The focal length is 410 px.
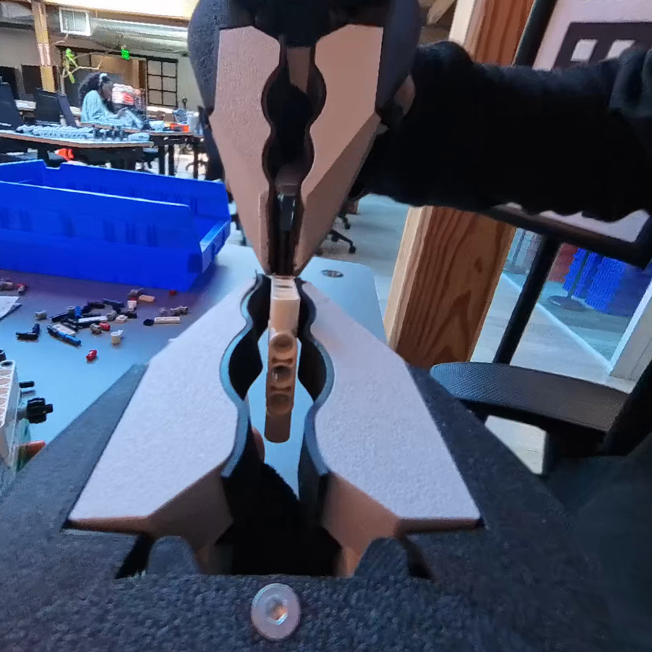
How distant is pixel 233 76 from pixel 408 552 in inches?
6.41

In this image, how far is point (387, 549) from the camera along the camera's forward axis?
6.1 centimetres

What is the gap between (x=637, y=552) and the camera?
24.3 cm

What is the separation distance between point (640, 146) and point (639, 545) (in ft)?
0.86

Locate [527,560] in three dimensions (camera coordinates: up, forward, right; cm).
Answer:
(-3.4, 6.2, 2.8)

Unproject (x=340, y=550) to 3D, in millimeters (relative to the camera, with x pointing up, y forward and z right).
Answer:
(-100, 183, 5)

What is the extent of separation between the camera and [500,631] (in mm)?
51

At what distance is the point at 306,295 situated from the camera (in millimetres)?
124

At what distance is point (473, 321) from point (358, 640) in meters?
0.88

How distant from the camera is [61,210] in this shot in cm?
40.9

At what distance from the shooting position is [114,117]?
393.2 cm

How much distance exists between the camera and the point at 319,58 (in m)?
0.15

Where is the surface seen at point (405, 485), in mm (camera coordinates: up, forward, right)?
(-27, 71, 13)

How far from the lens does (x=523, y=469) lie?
76 mm

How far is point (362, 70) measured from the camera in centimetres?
15.3
